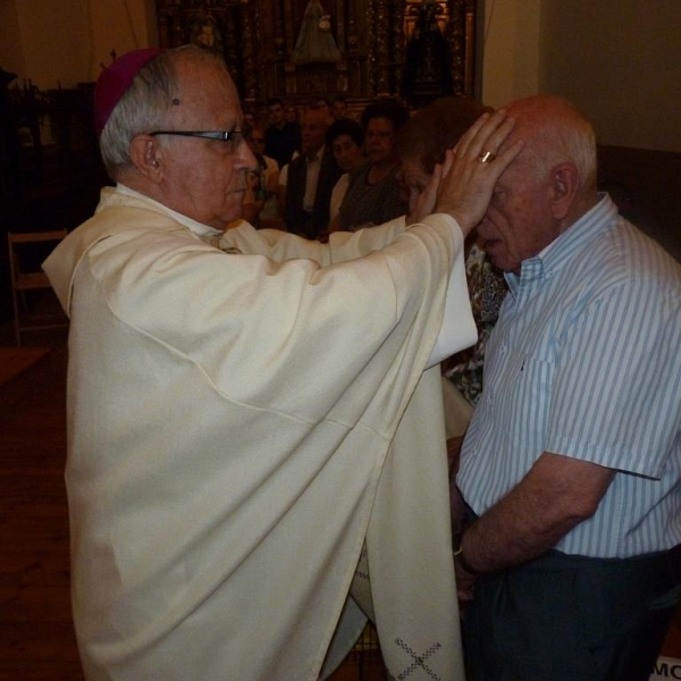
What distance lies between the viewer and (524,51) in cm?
787

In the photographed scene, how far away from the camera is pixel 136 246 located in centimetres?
140

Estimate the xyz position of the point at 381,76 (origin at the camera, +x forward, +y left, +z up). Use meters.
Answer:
(10.61, -0.59, 3.78)

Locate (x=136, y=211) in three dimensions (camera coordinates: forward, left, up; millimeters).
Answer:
(1530, 421, 266)

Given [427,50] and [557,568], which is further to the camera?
[427,50]

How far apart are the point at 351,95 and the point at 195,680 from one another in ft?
33.8

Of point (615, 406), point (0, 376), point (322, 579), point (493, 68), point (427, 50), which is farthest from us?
point (427, 50)

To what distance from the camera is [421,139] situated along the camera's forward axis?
85.1 inches

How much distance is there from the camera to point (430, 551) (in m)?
1.57

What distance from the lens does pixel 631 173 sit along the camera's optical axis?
443 centimetres

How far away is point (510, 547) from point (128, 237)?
3.14 ft

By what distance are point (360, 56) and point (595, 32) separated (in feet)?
18.6

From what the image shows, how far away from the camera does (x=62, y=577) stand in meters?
3.33

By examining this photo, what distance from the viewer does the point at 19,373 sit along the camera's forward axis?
4.36 metres

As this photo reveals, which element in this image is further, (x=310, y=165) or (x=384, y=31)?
(x=384, y=31)

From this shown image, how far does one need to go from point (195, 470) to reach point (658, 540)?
930 mm

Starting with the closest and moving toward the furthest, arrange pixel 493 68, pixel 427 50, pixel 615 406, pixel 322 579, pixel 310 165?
pixel 615 406 < pixel 322 579 < pixel 310 165 < pixel 493 68 < pixel 427 50

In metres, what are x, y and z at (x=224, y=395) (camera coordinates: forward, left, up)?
(1.32, 0.21, -0.10)

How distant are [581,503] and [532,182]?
0.63 m

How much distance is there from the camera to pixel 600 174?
16.1 feet

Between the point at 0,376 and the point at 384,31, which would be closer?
the point at 0,376

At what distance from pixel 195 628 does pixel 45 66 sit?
9461mm

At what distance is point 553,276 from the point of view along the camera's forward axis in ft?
5.03
